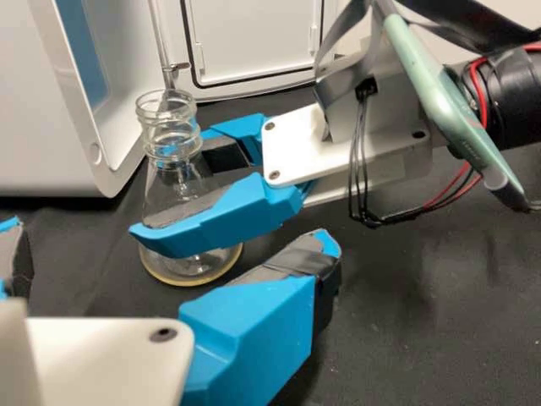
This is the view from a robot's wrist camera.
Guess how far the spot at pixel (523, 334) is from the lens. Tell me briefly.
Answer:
9.8 inches or so.
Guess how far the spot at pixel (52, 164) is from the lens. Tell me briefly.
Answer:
12.7 inches or so.
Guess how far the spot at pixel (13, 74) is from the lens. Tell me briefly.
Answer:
10.8 inches or so.
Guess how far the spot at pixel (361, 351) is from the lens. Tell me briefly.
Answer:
9.5 inches or so.
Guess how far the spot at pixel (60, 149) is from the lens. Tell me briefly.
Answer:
12.3 inches or so.
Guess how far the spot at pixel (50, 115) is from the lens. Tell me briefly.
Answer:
11.6 inches or so.
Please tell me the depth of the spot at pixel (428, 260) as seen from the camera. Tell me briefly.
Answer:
12.0 inches or so.
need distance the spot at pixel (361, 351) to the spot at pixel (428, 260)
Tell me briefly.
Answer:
roughly 4.1 inches
